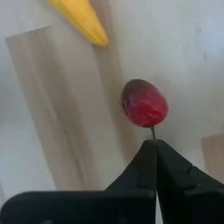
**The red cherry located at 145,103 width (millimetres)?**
about 24mm

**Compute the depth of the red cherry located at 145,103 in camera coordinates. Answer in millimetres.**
about 89mm

